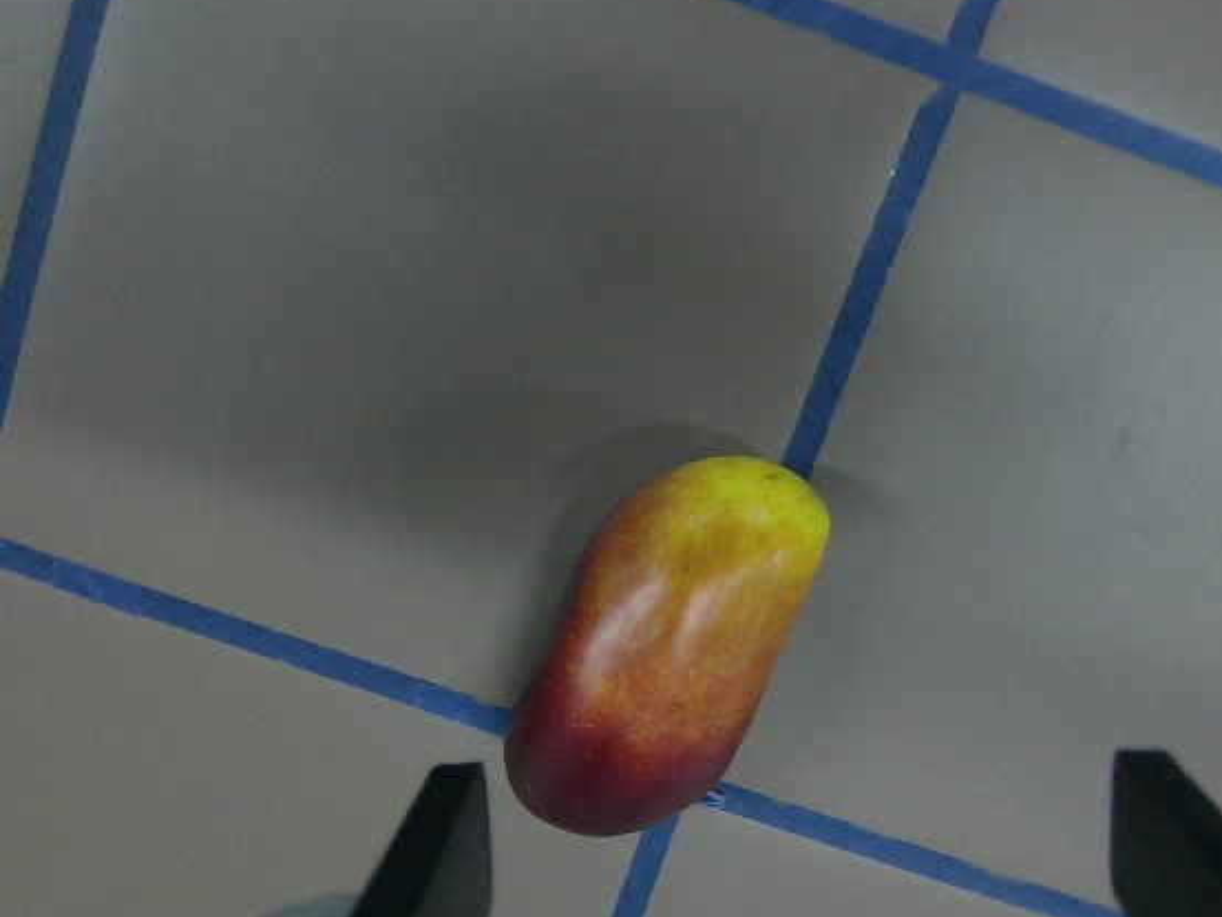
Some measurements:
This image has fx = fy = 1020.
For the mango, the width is 0.059 meters.
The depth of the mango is 0.268 meters.
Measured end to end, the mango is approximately 0.114 meters.
